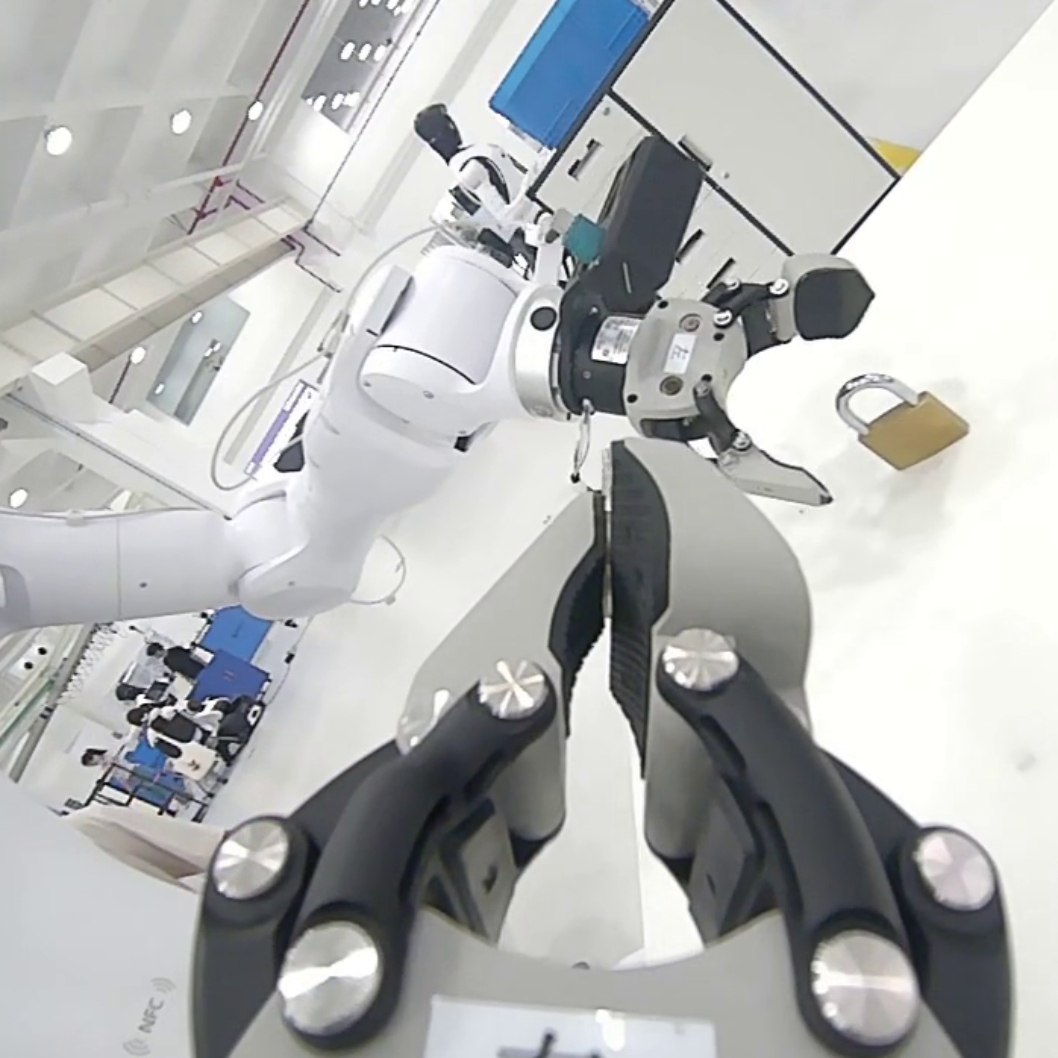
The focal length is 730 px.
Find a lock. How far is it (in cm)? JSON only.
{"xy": [919, 426], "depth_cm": 36.7}
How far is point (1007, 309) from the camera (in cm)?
38.6
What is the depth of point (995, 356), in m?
0.376
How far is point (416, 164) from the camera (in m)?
5.962
